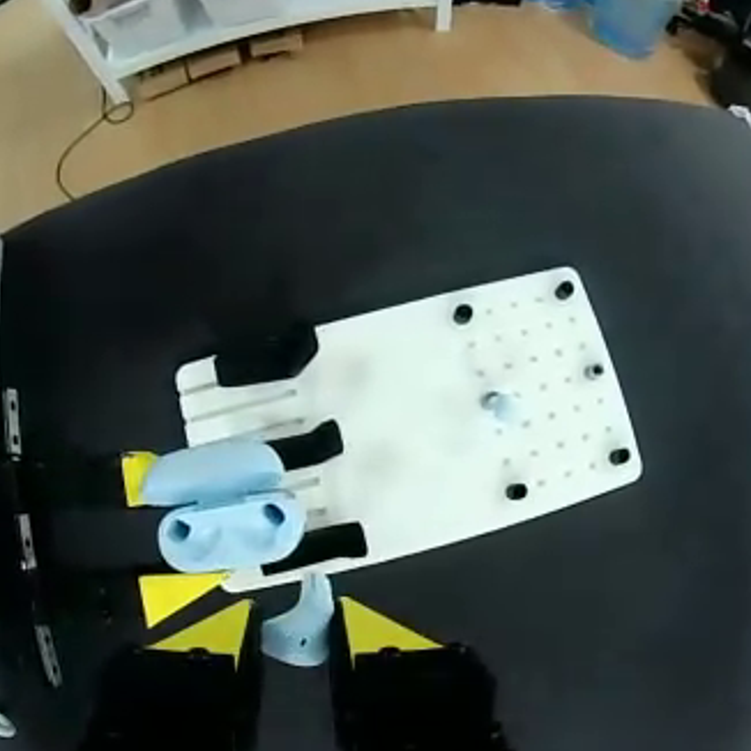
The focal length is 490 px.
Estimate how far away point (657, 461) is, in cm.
28.1
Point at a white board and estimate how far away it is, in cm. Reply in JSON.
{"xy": [429, 466], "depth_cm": 29.8}
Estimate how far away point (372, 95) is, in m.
1.197
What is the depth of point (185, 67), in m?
1.256
